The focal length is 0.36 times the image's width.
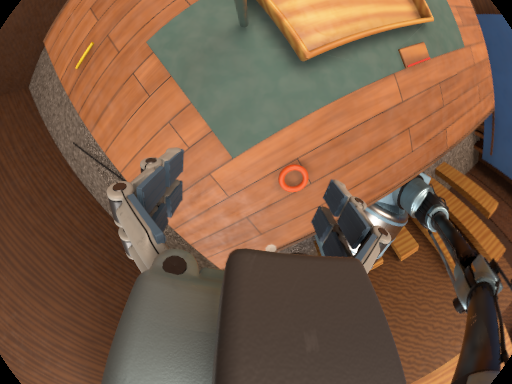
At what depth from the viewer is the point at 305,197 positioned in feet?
1.74

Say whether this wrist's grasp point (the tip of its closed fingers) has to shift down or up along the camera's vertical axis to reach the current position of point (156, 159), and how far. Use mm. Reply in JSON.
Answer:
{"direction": "up", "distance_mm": 18}

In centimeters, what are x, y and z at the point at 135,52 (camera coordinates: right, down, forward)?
(-30.9, -35.8, 29.9)

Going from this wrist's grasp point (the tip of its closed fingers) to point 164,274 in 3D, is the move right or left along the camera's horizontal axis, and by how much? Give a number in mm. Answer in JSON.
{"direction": "left", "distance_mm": 25}

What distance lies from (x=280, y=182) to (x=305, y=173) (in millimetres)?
72

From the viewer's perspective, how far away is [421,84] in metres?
0.33

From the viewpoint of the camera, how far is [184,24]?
27.5cm

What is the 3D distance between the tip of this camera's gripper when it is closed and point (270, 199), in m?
0.39

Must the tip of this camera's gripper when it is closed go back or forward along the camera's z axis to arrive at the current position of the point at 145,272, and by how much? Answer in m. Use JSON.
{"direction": "back", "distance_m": 0.107}

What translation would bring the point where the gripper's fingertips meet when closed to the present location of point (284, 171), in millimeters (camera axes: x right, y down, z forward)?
(75, -51, 321)

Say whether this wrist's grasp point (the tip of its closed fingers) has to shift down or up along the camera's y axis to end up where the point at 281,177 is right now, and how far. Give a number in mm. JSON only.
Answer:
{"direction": "up", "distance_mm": 36}

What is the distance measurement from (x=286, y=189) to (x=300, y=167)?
2.89 inches

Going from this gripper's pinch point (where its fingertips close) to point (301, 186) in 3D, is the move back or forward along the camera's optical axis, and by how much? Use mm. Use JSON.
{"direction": "forward", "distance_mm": 345}

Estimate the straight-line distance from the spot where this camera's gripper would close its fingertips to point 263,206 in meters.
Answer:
0.40

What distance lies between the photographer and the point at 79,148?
1.12 meters

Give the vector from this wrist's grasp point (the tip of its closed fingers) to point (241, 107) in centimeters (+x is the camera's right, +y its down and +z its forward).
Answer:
(-3.3, -19.4, 24.5)

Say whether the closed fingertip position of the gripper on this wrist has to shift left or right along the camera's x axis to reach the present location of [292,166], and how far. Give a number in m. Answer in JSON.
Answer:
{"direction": "right", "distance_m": 0.096}

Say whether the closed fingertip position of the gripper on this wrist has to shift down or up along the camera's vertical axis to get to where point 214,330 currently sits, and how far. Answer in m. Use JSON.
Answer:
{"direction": "down", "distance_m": 0.035}

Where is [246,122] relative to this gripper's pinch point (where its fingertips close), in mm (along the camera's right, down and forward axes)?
(-21, -163, 264)

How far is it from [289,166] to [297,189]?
0.07 meters
